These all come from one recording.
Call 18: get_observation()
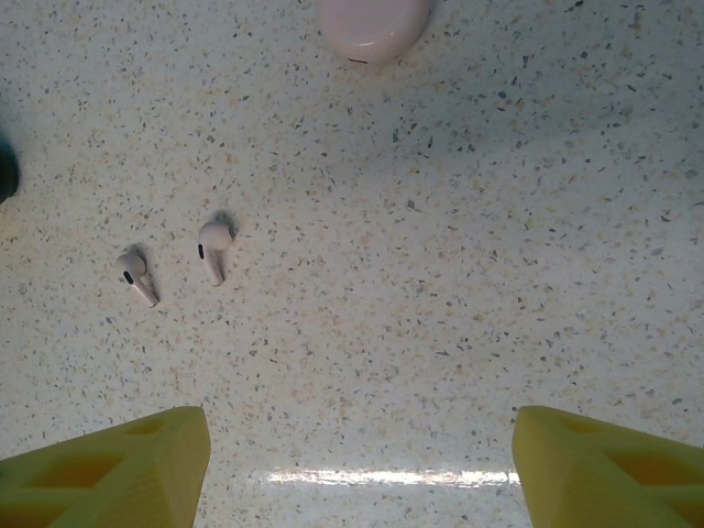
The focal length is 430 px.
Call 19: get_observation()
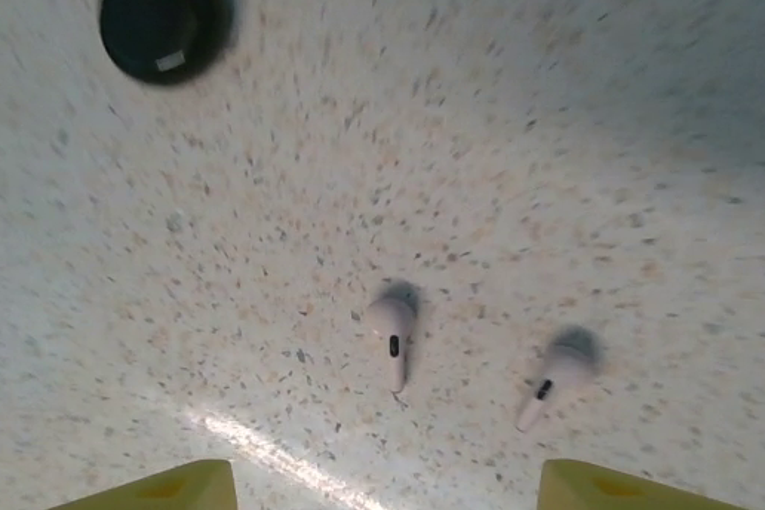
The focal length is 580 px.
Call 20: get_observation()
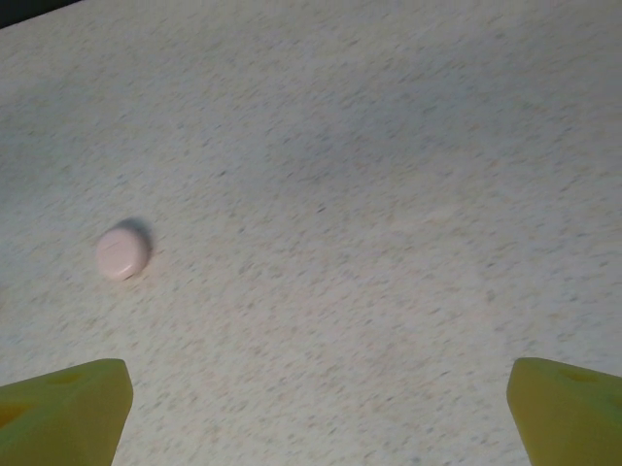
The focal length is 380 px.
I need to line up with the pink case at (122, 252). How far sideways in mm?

left: 175 millimetres

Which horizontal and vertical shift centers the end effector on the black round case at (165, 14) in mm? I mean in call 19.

left: 76 millimetres, up: 64 millimetres

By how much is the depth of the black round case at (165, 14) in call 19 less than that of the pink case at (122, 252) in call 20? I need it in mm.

144 millimetres

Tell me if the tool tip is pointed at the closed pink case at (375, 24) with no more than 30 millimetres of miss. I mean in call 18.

no

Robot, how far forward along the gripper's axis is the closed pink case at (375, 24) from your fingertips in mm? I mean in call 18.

132 millimetres

